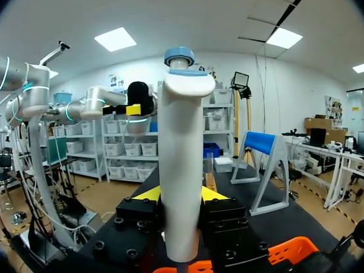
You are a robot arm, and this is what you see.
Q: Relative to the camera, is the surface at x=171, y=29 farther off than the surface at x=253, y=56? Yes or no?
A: no
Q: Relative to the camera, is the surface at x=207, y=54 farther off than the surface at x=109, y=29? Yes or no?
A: yes
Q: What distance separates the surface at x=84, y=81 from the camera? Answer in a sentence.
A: The distance from the camera to the surface at x=84, y=81 is 9.4 ft.
